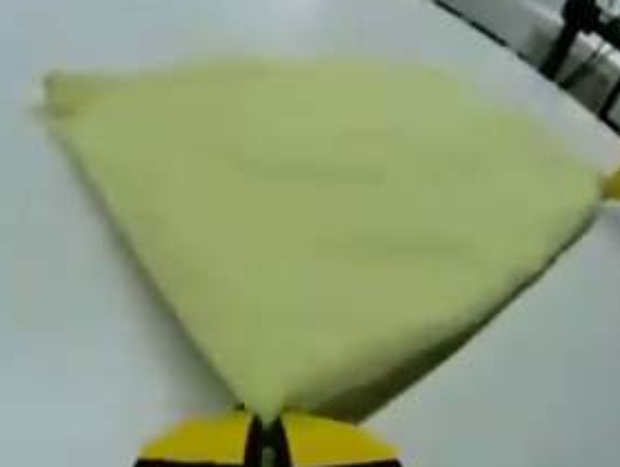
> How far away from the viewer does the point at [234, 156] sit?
~0.212 meters
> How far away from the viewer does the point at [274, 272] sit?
~0.168 meters
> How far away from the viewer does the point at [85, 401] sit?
~0.123 meters
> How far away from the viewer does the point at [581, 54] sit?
~1.707 meters
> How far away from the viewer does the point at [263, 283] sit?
~0.163 meters
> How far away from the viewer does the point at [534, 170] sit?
~0.331 meters
